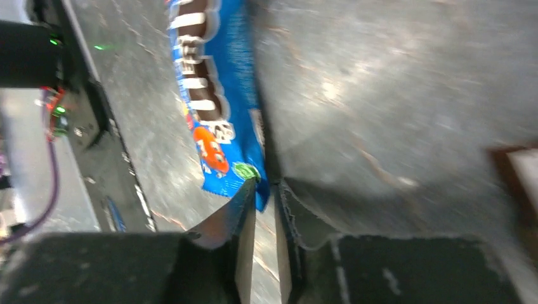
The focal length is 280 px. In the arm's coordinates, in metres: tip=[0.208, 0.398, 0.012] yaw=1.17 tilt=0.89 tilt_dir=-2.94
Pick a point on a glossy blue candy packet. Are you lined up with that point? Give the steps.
Glossy blue candy packet: at (208, 28)
Going straight down, the gripper lands at: (264, 183)
Error right in the picture ≈ -0.017 m
Error up in the picture ≈ 0.078 m
Picture right, in the arm's axes = (cos(yaw), sin(yaw)) = (cos(1.17), sin(1.17)) = (0.390, 0.921)
Picture up, in the arm's axes = (-sin(yaw), cos(yaw)) = (-0.921, 0.390)
Move = error right × picture right + error up × picture up = -0.017 × (0.390, 0.921) + 0.078 × (-0.921, 0.390) = (-0.078, 0.015) m
Goal = tip + move = (0.208, 0.398) + (-0.078, 0.015) = (0.130, 0.413) m
Length of the move = √((-0.078)² + 0.015²) = 0.079 m
Lined up (within 0.02 m)? 0.079 ≥ 0.02, so no
